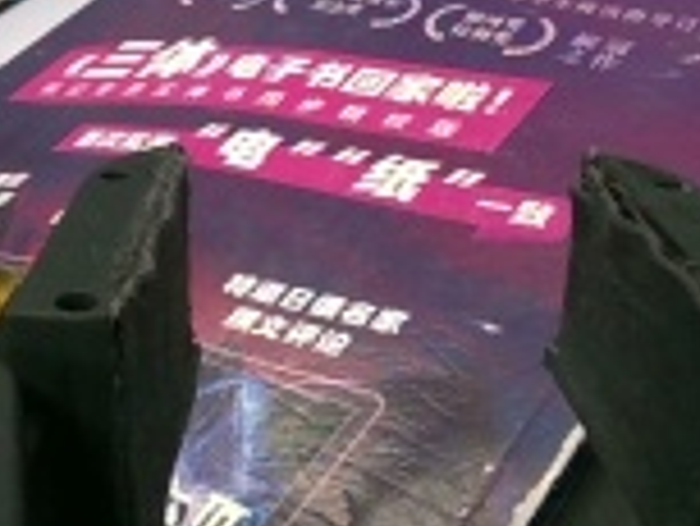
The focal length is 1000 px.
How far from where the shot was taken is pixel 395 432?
0.14 m

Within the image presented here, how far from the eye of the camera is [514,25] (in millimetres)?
210

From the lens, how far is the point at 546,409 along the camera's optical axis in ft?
0.45

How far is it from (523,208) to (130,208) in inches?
3.61

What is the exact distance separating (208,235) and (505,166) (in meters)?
0.05

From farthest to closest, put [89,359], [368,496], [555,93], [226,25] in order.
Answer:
[226,25]
[555,93]
[368,496]
[89,359]

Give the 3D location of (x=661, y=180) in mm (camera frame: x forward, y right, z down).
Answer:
(95, 29, -8)

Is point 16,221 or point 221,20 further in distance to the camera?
point 221,20

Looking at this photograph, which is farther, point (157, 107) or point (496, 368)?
point (157, 107)

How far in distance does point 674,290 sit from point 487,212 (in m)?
0.09

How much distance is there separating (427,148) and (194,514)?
0.08m

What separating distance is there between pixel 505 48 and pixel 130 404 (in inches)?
5.76

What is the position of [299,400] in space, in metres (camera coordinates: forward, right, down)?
(0.148, -0.008, 0.020)

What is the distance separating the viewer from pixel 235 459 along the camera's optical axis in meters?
0.14

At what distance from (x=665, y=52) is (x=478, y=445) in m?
0.10

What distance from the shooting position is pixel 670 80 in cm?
18.6

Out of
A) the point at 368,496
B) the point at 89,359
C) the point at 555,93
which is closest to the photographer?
the point at 89,359

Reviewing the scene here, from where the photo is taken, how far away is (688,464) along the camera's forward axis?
8.0 centimetres

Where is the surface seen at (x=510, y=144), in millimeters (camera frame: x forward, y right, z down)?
(181, 29, -22)

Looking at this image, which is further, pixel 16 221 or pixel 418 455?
pixel 16 221

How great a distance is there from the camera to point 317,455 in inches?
5.50

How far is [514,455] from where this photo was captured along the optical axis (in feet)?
0.44

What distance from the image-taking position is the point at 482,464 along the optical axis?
0.437 ft
